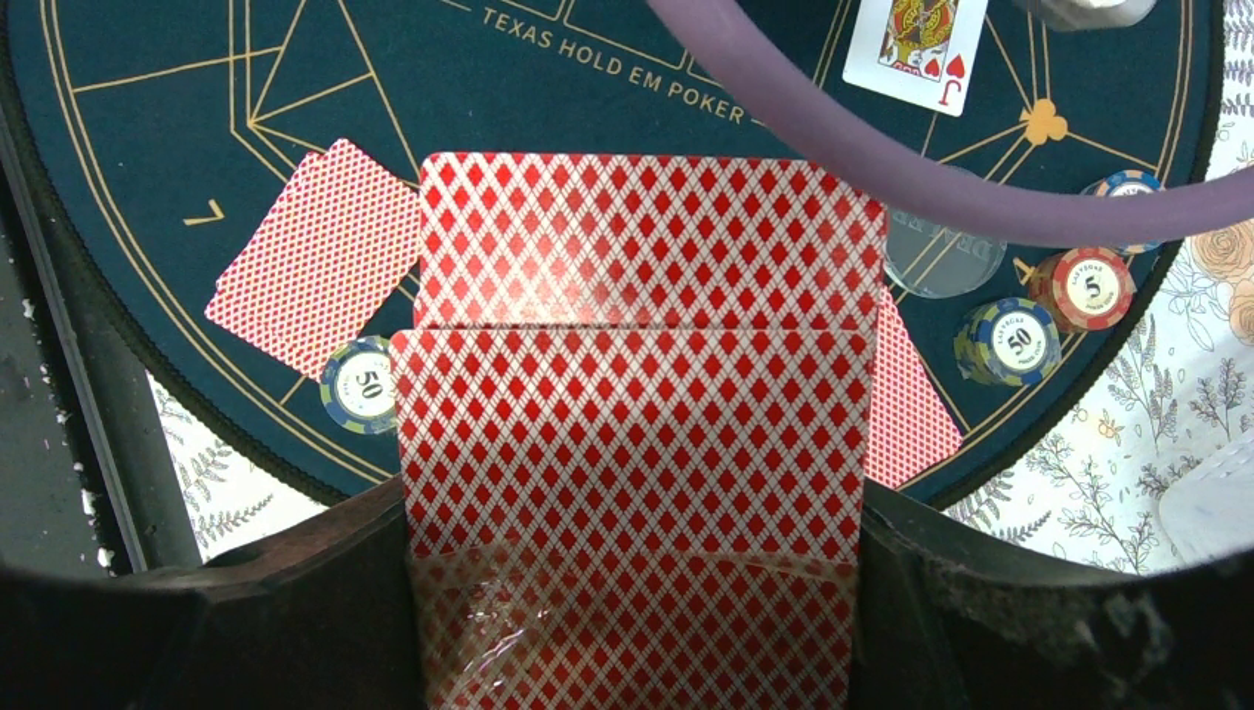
If the red-backed card at pixel (297,299) were pushed directly away from the lead card at pixel (916,36), would it move to the left or right in the image?
left
If the left half of the photo were blacked out, could you still see the disc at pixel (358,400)?
no
If you traced a finger across the picture starting from its right side, would it hit the disc after the lead card at pixel (916,36)?
yes
If paint floods the photo upward from the bottom, does the red-backed card at pixel (297,299) stay clear of it longer than the lead card at pixel (916,36)?
no
